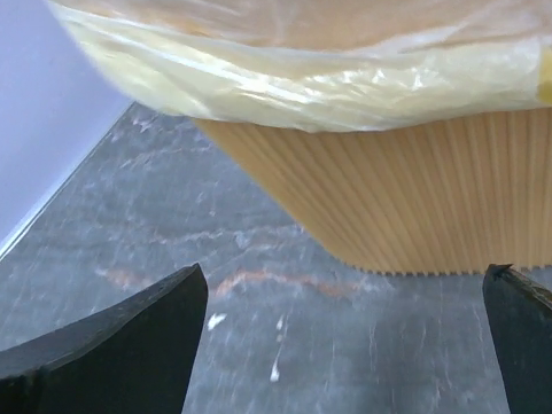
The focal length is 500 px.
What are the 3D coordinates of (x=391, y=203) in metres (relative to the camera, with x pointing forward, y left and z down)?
(0.171, -0.041, -0.001)

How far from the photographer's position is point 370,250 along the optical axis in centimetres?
21.3

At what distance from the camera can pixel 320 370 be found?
0.23 metres

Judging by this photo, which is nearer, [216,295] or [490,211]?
[490,211]

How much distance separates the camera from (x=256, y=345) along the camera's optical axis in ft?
0.82

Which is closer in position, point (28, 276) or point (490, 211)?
point (490, 211)

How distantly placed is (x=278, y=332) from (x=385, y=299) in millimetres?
57

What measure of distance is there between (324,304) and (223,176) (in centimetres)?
11.7

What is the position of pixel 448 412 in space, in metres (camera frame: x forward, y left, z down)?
(0.196, -0.072, 0.086)

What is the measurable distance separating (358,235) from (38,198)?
0.28m

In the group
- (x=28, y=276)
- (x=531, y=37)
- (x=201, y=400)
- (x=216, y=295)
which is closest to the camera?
(x=531, y=37)

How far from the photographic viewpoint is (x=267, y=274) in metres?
0.27

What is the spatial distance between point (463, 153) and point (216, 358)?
174mm

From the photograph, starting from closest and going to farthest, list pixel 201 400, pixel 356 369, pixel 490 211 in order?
pixel 490 211
pixel 356 369
pixel 201 400

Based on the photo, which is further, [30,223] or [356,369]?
[30,223]

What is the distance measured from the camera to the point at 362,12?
0.09 m

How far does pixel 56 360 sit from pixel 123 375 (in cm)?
1.9

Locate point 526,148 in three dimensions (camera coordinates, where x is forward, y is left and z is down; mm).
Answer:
(130, -70, -16)

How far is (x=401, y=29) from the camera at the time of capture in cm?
9.3

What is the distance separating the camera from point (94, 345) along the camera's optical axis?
0.09m

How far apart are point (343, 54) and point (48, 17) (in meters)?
0.39

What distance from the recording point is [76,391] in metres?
0.08

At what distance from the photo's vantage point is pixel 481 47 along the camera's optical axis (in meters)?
0.09
